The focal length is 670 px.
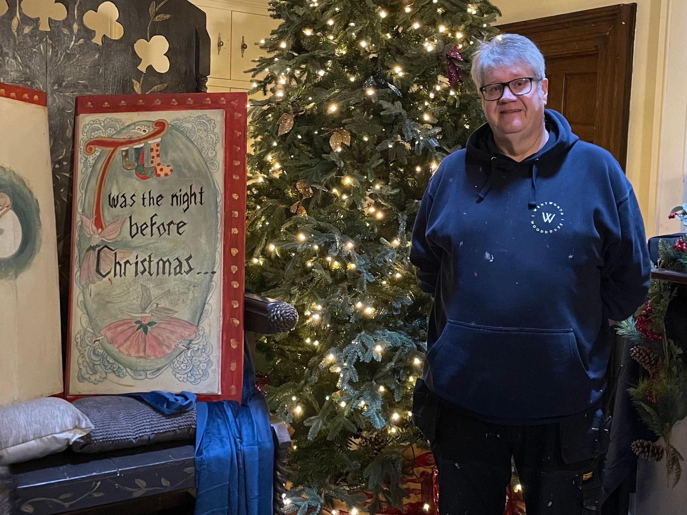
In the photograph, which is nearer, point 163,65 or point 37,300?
point 37,300

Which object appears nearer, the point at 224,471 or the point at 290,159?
the point at 224,471

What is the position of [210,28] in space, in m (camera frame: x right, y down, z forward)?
(-0.64, -1.10, 3.19)

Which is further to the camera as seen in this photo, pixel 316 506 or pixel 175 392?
pixel 316 506

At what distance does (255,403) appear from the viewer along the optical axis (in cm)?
181

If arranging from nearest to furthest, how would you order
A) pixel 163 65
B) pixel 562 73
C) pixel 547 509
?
pixel 547 509 < pixel 163 65 < pixel 562 73

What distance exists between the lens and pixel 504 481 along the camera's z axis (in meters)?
1.55

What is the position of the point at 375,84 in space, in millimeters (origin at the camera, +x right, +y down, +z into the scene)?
(108, -587, 2268)

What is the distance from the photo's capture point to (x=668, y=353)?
84.4 inches

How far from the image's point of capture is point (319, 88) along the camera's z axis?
231 centimetres

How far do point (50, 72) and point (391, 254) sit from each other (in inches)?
46.1

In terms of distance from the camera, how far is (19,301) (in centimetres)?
164

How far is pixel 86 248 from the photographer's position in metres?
1.80

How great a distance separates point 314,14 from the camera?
2.29 meters

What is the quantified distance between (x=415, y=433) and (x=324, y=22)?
1445mm

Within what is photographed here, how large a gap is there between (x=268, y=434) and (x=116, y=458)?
1.20ft

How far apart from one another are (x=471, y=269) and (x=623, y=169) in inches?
78.2

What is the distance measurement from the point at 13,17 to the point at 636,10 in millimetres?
2498

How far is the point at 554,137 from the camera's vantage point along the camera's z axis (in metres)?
1.51

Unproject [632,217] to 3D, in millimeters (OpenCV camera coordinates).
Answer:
(621, -87, 1466)

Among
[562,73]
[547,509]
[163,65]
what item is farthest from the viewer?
[562,73]

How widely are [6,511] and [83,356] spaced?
21.3 inches

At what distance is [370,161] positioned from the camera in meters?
2.24
